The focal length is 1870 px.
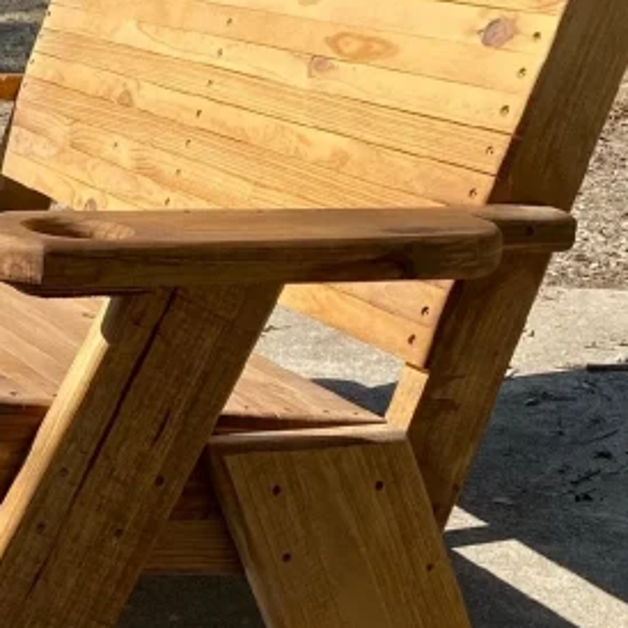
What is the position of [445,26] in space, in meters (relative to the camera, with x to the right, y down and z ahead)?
(0.18, -0.39, 2.53)

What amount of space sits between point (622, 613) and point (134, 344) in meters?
1.28

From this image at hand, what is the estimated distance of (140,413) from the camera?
1.98 m

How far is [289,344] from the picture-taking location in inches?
169

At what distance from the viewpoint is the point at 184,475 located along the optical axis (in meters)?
2.05

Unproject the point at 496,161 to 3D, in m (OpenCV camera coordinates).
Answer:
(0.23, -0.19, 2.34)

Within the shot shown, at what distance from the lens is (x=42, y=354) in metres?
2.40

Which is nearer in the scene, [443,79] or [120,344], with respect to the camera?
[120,344]

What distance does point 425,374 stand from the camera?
2.36 meters

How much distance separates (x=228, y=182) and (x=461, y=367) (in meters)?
0.66

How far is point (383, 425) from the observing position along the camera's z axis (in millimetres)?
2331

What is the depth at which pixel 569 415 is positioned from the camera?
3.82 m

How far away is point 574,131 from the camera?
2.38m

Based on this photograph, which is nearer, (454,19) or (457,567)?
(454,19)

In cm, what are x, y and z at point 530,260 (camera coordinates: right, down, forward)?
(27, -7, 232)

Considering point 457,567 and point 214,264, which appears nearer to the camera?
point 214,264

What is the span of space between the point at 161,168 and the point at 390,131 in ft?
2.02

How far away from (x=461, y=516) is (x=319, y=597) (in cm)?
117

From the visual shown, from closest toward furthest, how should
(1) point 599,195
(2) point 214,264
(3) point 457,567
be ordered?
(2) point 214,264 < (3) point 457,567 < (1) point 599,195

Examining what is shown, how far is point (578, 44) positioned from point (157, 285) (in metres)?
0.75

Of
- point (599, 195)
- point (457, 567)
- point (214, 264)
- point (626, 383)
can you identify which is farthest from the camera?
point (599, 195)

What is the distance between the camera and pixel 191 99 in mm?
3041

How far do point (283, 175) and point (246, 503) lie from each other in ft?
2.45
